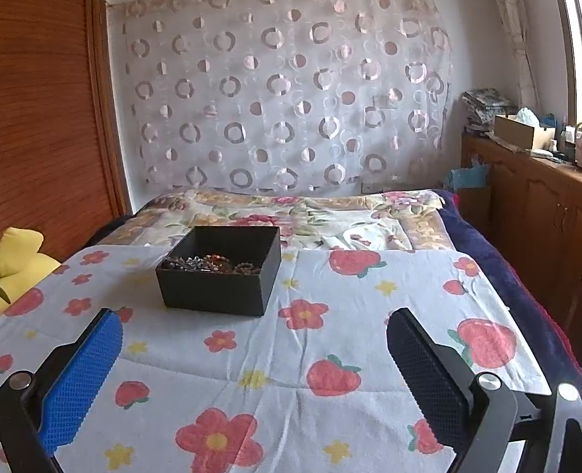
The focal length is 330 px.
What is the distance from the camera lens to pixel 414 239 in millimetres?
1096

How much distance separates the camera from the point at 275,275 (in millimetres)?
427

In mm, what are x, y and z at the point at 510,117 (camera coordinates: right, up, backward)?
(1284, 652, -1470)

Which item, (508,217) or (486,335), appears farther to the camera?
(508,217)

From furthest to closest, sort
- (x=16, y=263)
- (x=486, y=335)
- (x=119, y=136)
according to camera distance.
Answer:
(x=119, y=136)
(x=16, y=263)
(x=486, y=335)

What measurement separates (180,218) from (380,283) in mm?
1065

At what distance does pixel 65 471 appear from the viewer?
16.2cm

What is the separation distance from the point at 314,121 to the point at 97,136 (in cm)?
136.3

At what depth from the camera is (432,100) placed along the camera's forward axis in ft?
6.262

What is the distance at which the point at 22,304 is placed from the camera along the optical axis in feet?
1.194

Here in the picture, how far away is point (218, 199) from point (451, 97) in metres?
1.689

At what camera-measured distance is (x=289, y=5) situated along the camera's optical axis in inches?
68.23

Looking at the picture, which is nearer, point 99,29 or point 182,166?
point 99,29

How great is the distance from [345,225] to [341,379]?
3.265ft

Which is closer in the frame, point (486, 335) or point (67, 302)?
point (486, 335)

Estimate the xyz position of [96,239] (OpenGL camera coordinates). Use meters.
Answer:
(-0.783, -0.019, -1.150)

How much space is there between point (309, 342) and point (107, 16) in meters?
2.642

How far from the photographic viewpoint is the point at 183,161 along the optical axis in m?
2.218

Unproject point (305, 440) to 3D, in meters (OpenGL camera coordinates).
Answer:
(0.015, -0.158, -0.218)

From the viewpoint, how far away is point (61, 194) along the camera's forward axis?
3.236ft

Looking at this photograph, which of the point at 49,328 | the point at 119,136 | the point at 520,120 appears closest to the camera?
the point at 49,328

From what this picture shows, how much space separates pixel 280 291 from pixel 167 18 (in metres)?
2.248

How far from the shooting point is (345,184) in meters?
2.232
